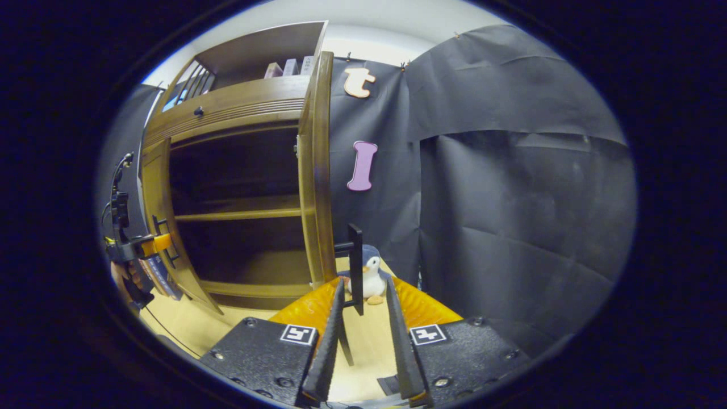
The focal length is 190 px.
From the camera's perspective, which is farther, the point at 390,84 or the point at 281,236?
the point at 390,84

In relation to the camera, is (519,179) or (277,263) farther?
(277,263)

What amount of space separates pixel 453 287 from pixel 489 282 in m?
0.221

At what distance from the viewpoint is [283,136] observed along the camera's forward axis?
40.9cm

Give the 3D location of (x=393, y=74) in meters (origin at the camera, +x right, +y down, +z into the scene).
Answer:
(0.196, -1.029, 0.899)

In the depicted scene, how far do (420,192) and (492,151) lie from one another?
1.823 ft

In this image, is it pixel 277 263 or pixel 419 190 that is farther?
pixel 419 190

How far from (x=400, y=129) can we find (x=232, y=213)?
3.195 feet

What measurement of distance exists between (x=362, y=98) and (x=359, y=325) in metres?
1.218

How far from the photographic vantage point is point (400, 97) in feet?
3.054

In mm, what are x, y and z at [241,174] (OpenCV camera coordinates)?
(-460, -146, 551)

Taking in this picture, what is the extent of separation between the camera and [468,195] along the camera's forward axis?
0.585 m

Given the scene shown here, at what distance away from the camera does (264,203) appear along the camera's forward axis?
1.557ft

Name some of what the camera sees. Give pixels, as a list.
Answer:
- cabinet (227, 107)

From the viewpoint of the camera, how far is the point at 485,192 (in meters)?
0.517

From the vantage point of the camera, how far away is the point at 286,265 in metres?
0.615

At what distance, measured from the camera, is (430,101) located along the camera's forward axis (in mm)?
693

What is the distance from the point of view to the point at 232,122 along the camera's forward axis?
0.270 meters
